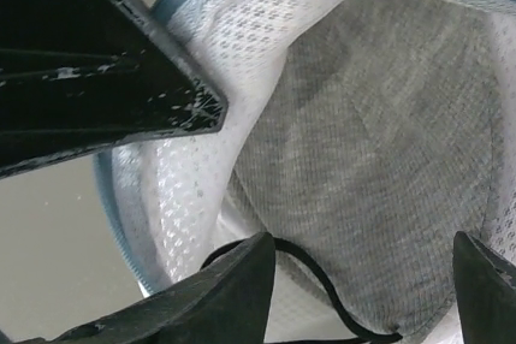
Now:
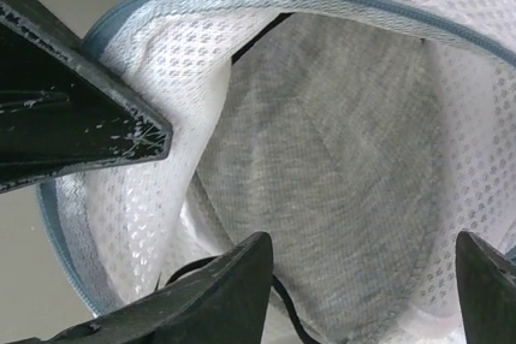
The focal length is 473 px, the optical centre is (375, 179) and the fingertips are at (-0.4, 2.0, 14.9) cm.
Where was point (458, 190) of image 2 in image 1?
[515, 175]
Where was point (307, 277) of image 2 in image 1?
[346, 261]
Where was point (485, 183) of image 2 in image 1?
out of view
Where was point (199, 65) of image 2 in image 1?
[263, 42]
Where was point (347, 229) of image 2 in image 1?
[391, 213]
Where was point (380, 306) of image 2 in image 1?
[435, 293]
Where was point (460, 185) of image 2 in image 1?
out of view
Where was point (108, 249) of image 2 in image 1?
[159, 223]
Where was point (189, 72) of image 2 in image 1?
[252, 48]
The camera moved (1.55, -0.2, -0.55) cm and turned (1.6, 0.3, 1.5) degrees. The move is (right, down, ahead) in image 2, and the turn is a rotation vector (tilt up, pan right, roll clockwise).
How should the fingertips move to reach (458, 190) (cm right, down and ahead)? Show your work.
In image 1: (515, 175)
Lens distortion: small
With the camera's turn undone = (515, 175) rotated by (-1.6, -0.3, -1.5) degrees = (512, 185)
Shift in x = 512 - 458 = 54 px
Pixels from centre = 512 - 375 = 137 px
Depth = (focal length · move right - pixels from centre · move ahead) / shift = (473 · 1.55 - 137 · (-0.55)) / 54 = (733.15 - (-75.35)) / 54 = 808.5 / 54 = 15.0 cm
Right of the camera = (x - centre x) · depth / focal length = (458 - 375) · 15.0 / 473 = 2.6 cm
Down from the camera = (y - centre y) · depth / focal length = (190 - 179) · 15.0 / 473 = 0.3 cm
Offset = (right, down, depth) - fingertips = (2.6, 0.3, 15.0) - (-0.4, 2.0, 14.9) = (3.0, -1.7, 0.1) cm
Between the fingers? maybe
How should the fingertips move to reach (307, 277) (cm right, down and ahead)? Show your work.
In image 1: (346, 261)
Lens distortion: small
With the camera's turn undone = (346, 261) rotated by (-1.6, -0.3, -1.5) degrees = (346, 275)
Shift in x = 346 - 307 = 39 px
Pixels from centre = 346 - 375 = -29 px
Depth = (focal length · move right - pixels from centre · move ahead) / shift = (473 · 1.55 - (-29) · (-0.55)) / 39 = (733.15 - 15.95) / 39 = 717.2 / 39 = 18.4 cm
Right of the camera = (x - centre x) · depth / focal length = (307 - 375) · 18.4 / 473 = -2.6 cm
Down from the camera = (y - centre y) · depth / focal length = (277 - 179) · 18.4 / 473 = 3.8 cm
Offset = (right, down, depth) - fingertips = (-2.6, 3.8, 18.4) - (-0.4, 2.0, 14.9) = (-2.2, 1.8, 3.5) cm
Between the fingers? no
